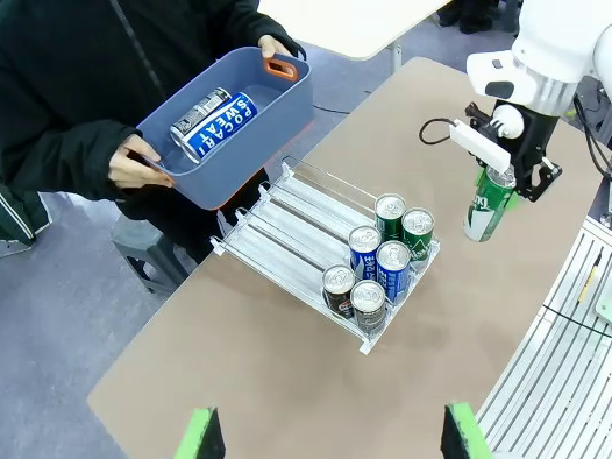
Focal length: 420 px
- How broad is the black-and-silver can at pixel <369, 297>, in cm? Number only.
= 4.7
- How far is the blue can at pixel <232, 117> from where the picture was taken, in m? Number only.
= 0.631
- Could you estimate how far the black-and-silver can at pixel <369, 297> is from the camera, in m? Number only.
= 0.622
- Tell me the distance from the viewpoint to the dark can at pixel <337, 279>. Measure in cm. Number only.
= 64.1
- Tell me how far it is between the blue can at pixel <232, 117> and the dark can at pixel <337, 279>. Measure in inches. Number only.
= 12.4
